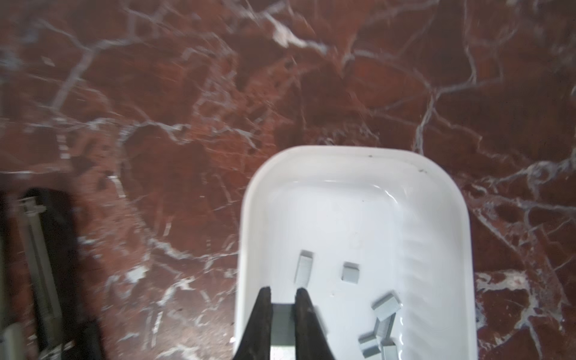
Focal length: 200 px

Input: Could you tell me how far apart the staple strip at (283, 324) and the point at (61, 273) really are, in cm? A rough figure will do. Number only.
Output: 25
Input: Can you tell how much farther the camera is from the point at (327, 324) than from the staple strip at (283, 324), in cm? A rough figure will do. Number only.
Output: 12
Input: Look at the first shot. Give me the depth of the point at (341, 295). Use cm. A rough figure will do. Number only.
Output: 20
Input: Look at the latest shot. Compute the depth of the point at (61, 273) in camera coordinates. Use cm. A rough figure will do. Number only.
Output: 20
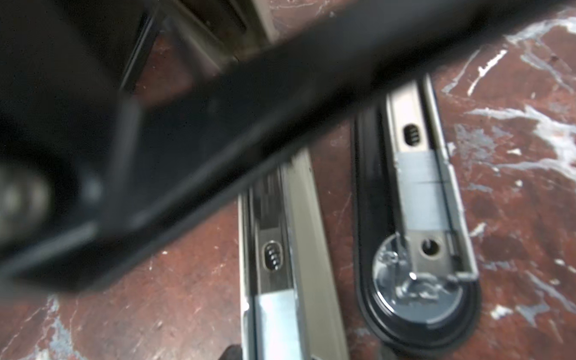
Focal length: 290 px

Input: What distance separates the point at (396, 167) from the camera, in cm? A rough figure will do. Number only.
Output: 9
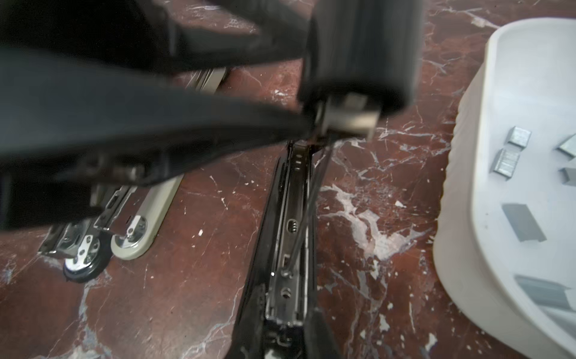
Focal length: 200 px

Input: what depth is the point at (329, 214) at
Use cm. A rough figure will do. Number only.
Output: 18
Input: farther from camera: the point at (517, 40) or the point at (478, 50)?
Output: point at (478, 50)
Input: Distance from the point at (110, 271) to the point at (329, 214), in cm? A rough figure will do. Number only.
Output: 19
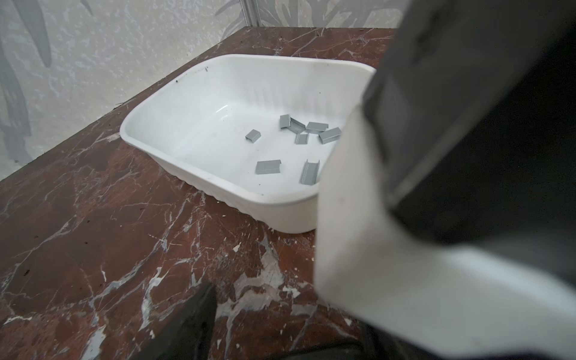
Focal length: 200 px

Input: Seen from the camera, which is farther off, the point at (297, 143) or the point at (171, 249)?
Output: point at (297, 143)
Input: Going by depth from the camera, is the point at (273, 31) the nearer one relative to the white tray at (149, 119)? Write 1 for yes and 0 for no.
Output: 0
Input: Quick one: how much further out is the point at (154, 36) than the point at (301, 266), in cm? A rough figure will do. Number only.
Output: 30
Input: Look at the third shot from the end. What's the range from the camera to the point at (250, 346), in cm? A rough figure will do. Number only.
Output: 8
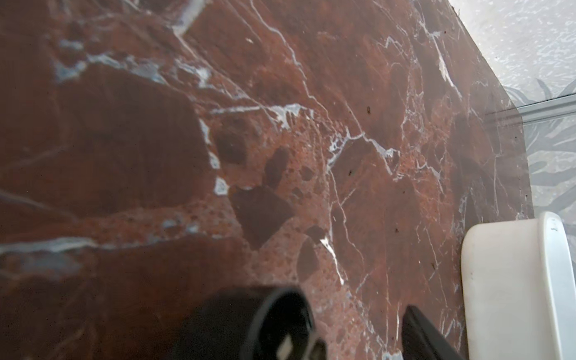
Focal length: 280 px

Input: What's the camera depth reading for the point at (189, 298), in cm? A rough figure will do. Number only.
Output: 10
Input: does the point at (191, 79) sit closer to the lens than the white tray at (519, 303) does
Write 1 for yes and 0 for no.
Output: 1
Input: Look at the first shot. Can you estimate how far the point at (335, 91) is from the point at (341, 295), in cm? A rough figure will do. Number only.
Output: 20
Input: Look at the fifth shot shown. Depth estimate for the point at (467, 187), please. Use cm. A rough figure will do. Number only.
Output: 29
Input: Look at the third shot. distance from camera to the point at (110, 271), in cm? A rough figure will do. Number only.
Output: 17
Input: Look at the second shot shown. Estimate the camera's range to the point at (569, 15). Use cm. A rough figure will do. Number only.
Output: 14
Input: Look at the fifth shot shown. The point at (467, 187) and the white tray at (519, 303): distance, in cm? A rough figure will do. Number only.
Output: 12
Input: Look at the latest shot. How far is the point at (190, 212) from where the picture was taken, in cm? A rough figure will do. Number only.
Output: 10
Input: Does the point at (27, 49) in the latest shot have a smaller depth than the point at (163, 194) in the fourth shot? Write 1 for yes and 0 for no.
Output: 1
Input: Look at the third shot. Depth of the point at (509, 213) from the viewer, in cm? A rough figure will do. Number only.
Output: 16
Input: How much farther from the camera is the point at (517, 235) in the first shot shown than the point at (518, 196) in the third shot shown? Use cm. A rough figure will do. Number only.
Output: 4
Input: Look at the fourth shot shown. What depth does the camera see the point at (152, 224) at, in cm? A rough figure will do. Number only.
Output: 21
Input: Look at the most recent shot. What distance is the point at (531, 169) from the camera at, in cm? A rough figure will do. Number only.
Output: 59
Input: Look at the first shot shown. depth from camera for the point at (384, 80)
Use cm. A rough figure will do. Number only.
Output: 23
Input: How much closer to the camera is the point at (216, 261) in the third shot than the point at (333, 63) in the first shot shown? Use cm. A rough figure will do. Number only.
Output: 6
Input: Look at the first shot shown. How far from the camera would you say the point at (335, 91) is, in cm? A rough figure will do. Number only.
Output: 23
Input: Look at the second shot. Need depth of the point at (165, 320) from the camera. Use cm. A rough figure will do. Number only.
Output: 12
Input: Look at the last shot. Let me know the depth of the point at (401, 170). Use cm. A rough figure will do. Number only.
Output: 20
